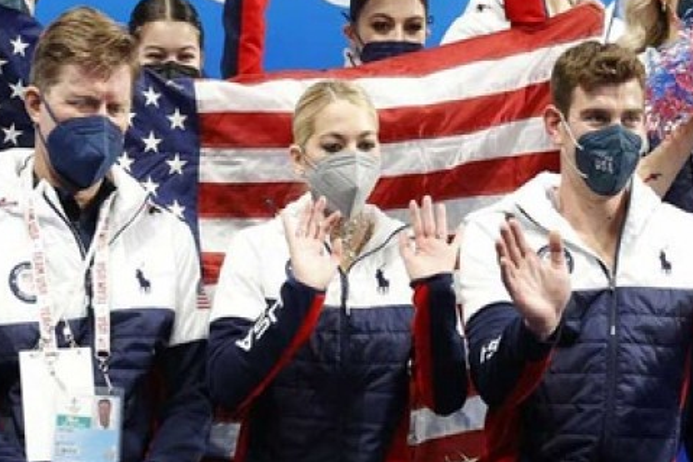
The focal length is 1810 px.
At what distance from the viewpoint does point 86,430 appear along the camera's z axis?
13.6 ft

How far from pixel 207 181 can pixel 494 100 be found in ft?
2.76

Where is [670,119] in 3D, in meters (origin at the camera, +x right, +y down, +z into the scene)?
(0.84, -0.29, 4.70)

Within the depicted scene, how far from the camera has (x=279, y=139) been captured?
200 inches

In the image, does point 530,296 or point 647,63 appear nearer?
point 530,296

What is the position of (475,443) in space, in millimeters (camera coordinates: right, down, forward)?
(346, 572, 4895)

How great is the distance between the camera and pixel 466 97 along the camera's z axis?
202 inches

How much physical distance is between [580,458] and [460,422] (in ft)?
2.19

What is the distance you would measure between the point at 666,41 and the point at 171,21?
1.45m

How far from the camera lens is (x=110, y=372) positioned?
425 centimetres

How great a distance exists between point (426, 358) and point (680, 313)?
63cm

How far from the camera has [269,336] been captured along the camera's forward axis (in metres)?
4.16

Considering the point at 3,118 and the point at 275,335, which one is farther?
the point at 3,118

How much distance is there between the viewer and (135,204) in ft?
14.5

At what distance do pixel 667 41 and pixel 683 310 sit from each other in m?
0.95

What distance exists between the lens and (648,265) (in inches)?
174

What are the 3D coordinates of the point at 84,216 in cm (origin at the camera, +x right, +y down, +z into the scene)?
(-64, -3, 438)

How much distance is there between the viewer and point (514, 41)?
516cm

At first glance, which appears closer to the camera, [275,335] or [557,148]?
[275,335]

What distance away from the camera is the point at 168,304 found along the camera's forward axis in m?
4.38

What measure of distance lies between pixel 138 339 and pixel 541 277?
975mm
